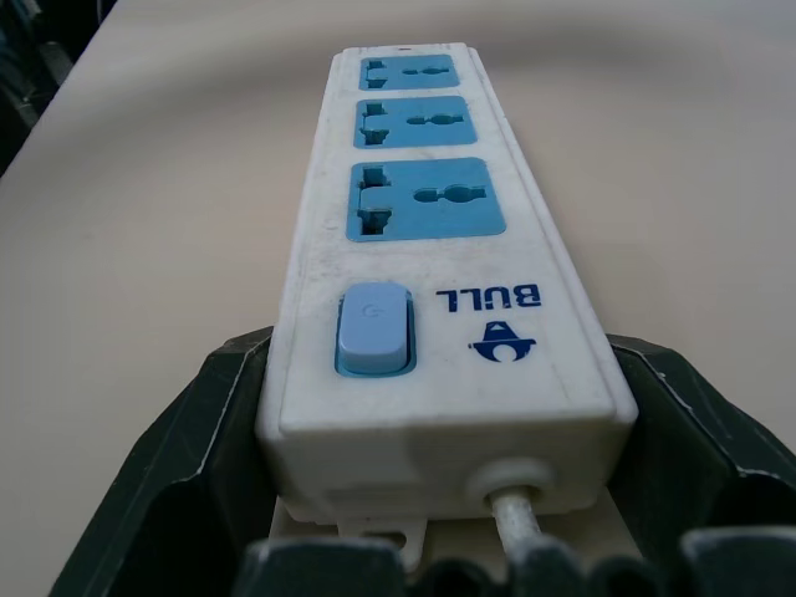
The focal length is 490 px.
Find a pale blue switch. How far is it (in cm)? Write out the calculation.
Pixel: (374, 316)
Edge pixels: (340, 328), (407, 328)
Span in the image = 407 - 340 = 67 px
Real span ~ 1.0 cm
Distance from the camera = focal length * real span / span in the image = 490 * 1.0 / 67 = 7.3 cm
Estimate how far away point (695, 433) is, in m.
0.061
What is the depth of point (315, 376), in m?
0.074
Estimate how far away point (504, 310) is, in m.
0.081
